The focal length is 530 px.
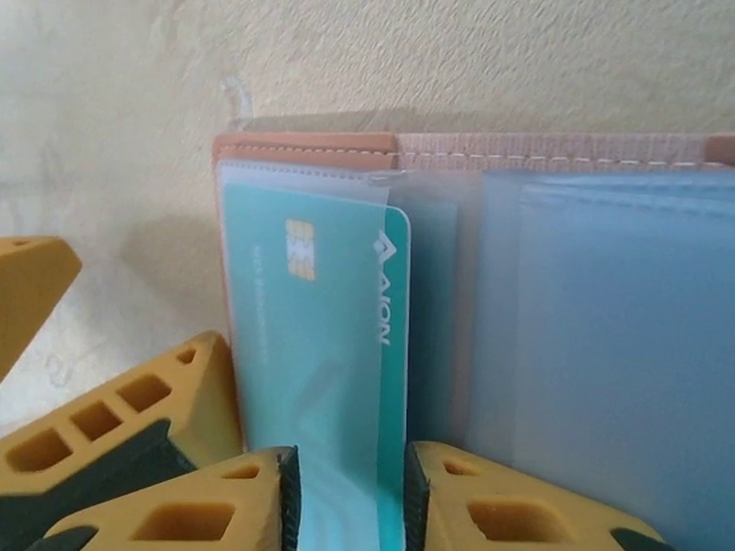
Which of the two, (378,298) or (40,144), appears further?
(40,144)

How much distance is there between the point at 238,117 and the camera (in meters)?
0.125

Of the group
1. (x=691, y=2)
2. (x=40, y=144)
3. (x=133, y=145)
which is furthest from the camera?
(x=40, y=144)

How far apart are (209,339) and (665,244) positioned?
107mm

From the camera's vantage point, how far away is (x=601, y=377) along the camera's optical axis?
72mm

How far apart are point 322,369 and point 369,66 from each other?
5.7cm

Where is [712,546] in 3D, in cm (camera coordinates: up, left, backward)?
(-3.4, -4.3, -6.7)

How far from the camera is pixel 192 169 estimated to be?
0.474 feet

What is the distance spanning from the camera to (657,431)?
0.068 metres

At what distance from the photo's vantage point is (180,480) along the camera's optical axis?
0.245 feet

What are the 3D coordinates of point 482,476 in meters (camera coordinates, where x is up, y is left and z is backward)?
(-0.029, -0.017, -0.078)

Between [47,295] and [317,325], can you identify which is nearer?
[317,325]

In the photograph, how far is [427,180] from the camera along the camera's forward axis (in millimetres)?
90

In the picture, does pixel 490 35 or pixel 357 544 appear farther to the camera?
pixel 357 544

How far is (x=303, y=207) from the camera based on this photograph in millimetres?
97

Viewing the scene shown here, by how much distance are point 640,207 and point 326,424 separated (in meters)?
0.069

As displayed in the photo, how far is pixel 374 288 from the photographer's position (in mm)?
88

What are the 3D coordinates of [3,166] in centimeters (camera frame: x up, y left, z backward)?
(6.2, 20.7, -29.2)

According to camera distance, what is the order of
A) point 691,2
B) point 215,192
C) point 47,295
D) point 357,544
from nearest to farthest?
point 691,2 < point 357,544 < point 215,192 < point 47,295

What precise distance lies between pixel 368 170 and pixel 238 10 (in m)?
0.054

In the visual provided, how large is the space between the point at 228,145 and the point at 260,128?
1.4 cm

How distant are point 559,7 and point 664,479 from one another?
6.3cm

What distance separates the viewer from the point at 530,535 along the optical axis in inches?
2.83
